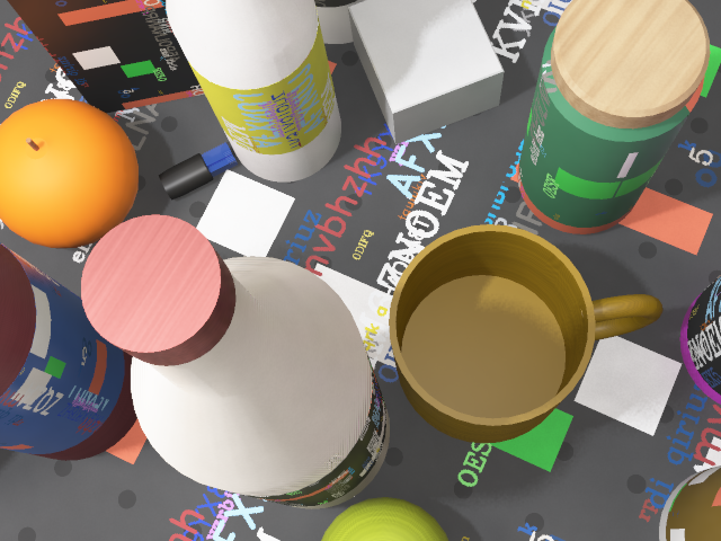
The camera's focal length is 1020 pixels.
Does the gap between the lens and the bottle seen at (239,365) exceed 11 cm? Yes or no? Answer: Yes.
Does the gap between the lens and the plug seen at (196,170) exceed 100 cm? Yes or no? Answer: No.
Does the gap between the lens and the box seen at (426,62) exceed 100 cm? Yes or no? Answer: No.
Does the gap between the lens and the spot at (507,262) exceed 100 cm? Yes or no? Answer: No.
